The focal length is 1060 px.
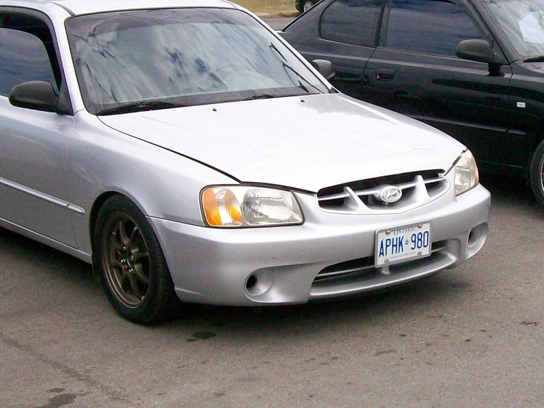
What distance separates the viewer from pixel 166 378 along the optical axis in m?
4.54

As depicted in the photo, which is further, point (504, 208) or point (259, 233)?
point (504, 208)

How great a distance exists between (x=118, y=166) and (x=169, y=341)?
0.87 m

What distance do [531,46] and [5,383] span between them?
4.73 metres

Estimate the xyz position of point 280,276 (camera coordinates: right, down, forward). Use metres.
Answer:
(0.04, 0.33, 4.83)

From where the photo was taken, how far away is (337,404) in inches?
165

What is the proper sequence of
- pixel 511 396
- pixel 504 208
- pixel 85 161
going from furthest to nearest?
pixel 504 208
pixel 85 161
pixel 511 396

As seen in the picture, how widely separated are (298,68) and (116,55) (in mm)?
1144

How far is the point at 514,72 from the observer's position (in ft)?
24.4

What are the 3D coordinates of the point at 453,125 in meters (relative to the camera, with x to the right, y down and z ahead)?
(1.35, -0.59, 7.81)

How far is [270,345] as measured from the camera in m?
4.92

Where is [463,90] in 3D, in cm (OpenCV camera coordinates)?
(141, -84, 771)

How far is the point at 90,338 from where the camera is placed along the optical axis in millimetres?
5081

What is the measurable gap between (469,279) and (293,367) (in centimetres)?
163

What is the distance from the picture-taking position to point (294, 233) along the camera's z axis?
188 inches

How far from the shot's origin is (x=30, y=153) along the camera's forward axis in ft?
19.1

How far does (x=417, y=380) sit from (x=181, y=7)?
2987 millimetres

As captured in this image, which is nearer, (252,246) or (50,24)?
(252,246)

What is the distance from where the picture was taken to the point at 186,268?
4852 mm

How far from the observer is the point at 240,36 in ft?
21.0

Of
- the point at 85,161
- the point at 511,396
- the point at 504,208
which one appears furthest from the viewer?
the point at 504,208

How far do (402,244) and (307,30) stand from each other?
14.1ft
